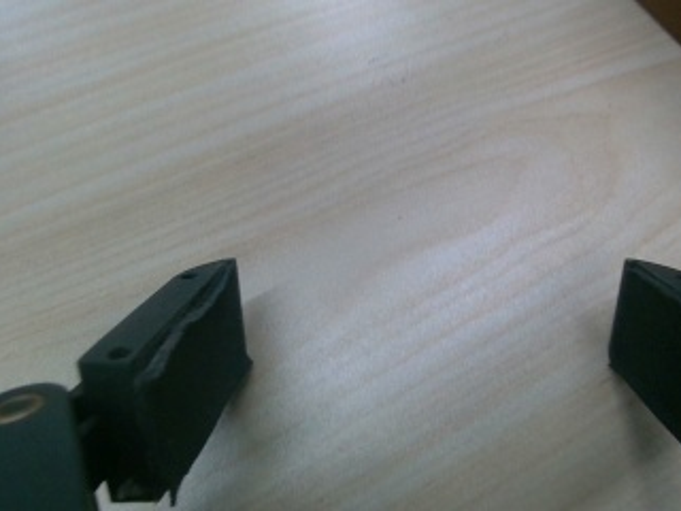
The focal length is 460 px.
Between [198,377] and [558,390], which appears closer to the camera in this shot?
[198,377]

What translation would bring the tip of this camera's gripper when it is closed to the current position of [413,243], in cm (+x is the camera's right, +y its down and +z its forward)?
(-0.2, -1.0, 0.0)

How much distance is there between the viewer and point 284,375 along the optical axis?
10.1 cm

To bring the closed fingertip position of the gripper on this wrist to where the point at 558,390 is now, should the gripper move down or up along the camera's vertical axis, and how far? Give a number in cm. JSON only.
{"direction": "down", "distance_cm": 2.2}

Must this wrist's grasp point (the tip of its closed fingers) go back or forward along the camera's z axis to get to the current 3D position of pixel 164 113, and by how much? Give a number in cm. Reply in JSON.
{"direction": "forward", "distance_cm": 2.3}

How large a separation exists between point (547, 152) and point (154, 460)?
11.3cm

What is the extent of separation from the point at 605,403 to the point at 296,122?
10.4 cm

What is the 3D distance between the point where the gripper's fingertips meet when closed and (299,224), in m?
0.03

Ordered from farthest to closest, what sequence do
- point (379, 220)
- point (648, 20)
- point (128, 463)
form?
point (648, 20), point (379, 220), point (128, 463)

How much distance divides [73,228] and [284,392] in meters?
0.07

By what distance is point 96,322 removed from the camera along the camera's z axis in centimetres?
11.0

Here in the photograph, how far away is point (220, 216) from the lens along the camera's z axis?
12.0 cm

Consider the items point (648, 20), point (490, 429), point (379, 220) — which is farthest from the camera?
point (648, 20)

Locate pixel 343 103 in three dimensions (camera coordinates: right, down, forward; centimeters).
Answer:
(0.1, -4.3, 13.2)

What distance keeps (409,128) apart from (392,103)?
0.01 metres

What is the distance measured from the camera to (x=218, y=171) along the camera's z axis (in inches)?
4.97

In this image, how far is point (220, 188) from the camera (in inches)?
4.88

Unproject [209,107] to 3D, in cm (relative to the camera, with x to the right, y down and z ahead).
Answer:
(-3.7, -4.2, 13.5)

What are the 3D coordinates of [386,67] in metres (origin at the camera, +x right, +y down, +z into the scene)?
(0.014, -0.056, 0.137)

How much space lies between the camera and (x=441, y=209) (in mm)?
116

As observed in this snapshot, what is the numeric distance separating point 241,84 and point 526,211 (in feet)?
0.29

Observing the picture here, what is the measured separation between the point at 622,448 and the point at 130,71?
0.533 ft

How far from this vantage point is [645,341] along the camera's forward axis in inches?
2.85

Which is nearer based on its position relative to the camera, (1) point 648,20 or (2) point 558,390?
(2) point 558,390

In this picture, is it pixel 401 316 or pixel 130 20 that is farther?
pixel 130 20

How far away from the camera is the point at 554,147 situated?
12.0cm

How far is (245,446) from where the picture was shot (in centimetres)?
9.6
